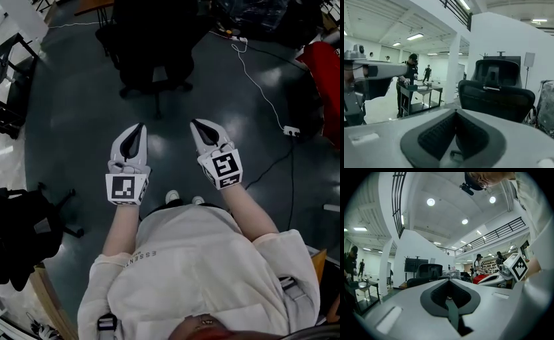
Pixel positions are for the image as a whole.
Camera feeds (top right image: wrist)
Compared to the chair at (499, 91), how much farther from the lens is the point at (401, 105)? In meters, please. 1.58m
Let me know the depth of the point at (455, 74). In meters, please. 2.72m
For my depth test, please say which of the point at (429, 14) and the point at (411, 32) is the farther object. the point at (411, 32)
